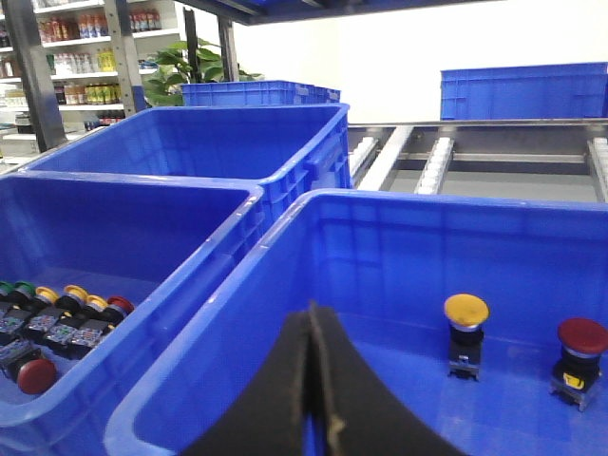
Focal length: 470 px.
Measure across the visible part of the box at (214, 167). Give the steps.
Real size ≈ 45.1 cm
Edge pixels: (70, 171), (347, 164)
Size in pixels = √((347 − 70)² + (171 − 164)²) = 277 px
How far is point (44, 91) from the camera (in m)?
1.272
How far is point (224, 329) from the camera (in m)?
0.350
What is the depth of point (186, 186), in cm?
55.6
